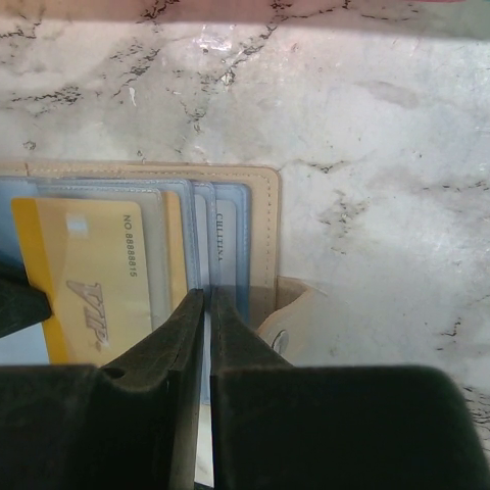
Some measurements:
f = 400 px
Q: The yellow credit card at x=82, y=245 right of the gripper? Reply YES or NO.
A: NO
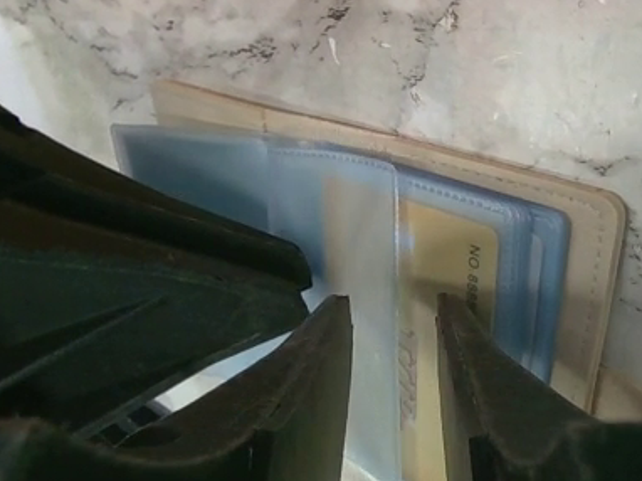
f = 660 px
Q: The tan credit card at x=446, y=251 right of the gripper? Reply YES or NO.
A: YES
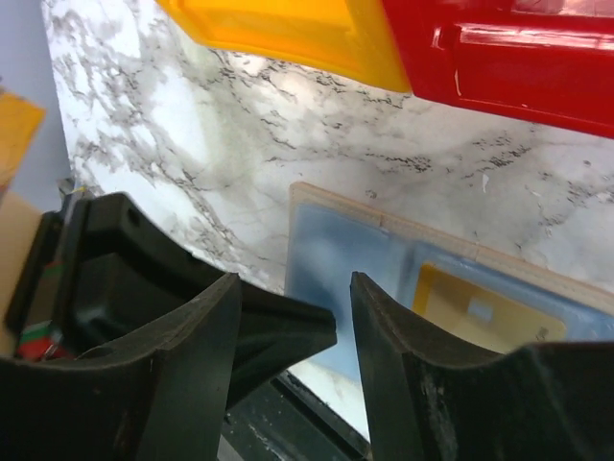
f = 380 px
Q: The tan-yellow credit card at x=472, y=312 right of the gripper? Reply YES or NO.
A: YES
